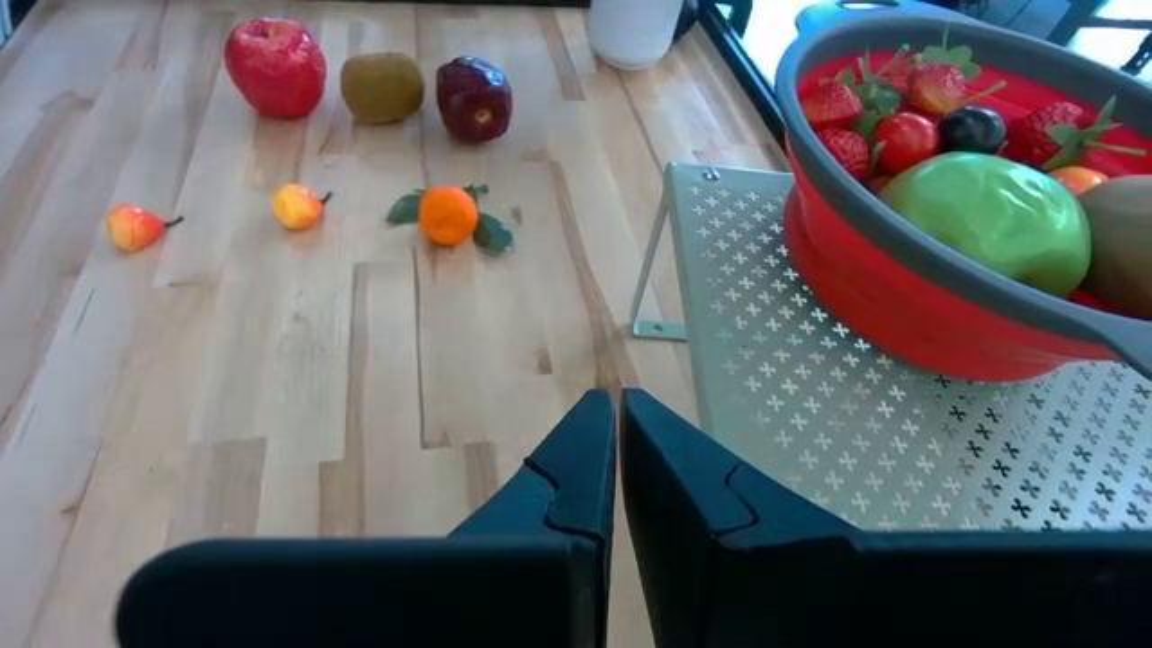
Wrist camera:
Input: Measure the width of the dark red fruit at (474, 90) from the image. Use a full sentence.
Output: A gripper closing on the dark red fruit at (474, 90) needs an opening of about 61 millimetres.
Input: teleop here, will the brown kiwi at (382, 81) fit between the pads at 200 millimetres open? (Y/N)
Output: Y.
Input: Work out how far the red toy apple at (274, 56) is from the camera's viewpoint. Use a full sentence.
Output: Seen from the camera, the red toy apple at (274, 56) lies at a depth of 475 millimetres.
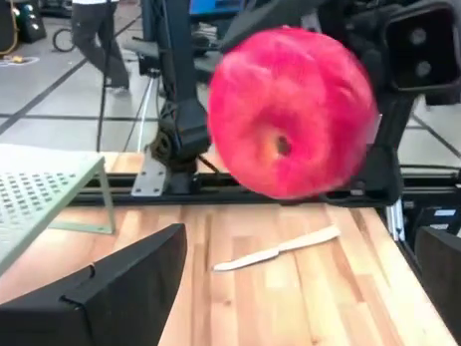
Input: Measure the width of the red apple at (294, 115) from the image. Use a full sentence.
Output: A gripper closing on the red apple at (294, 115) needs an opening of about 70 millimetres.
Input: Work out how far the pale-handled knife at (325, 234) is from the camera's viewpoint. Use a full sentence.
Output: Seen from the camera, the pale-handled knife at (325, 234) lies at a depth of 536 millimetres.
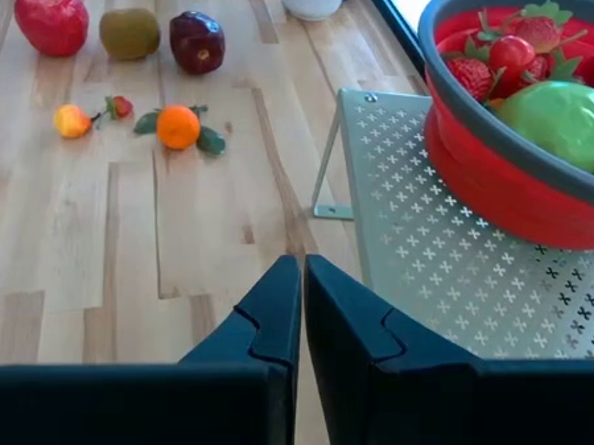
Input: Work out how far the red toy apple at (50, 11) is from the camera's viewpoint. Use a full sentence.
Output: Seen from the camera, the red toy apple at (50, 11) lies at a depth of 475 millimetres.
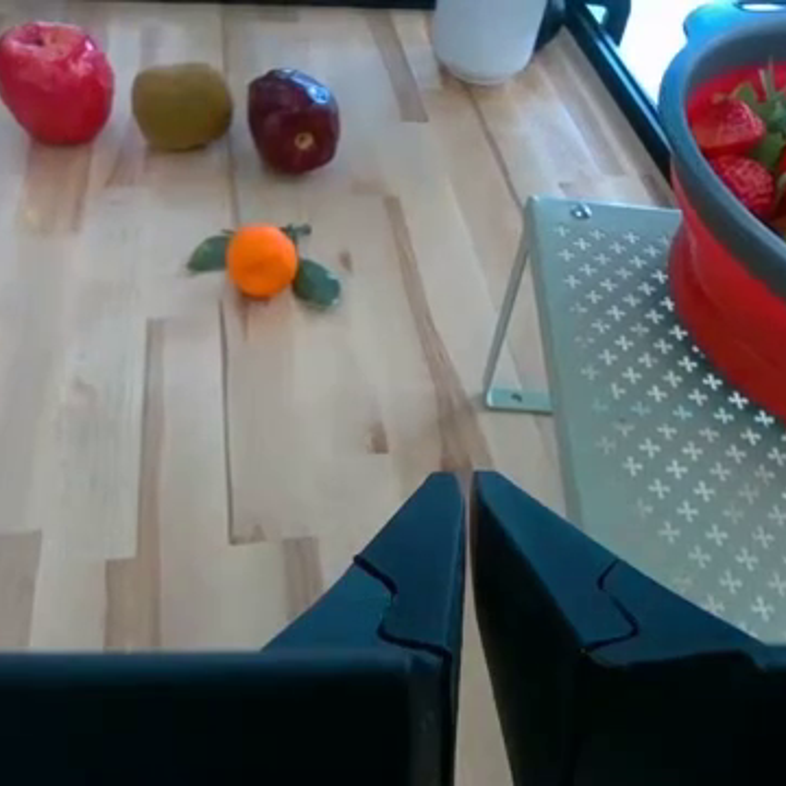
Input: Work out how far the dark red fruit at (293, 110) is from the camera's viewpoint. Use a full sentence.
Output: Seen from the camera, the dark red fruit at (293, 110) lies at a depth of 485 millimetres.
